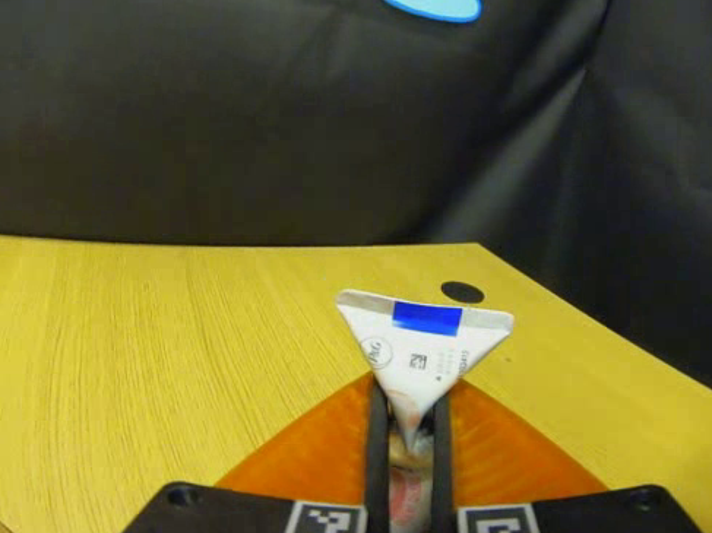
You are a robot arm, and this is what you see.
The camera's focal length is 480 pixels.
Estimate the distance between the camera and the spot at (465, 395). Give it in cm. Answer: 12.9
Estimate the distance between the camera and the spot at (546, 505). Give it in cm. Answer: 7.3
Estimate the distance between the camera and the spot at (205, 351). Give it in cm. Answer: 35.2
Estimate the distance between the camera and the spot at (671, 59). Give it in cm. Answer: 56.9
Estimate the distance between the camera and the spot at (563, 266). Give it in cm. Answer: 85.7
Estimate the distance between the camera and the spot at (253, 151). Give it in cm. Answer: 51.6
depth of the spot at (367, 25)
Give it in cm. Answer: 49.1
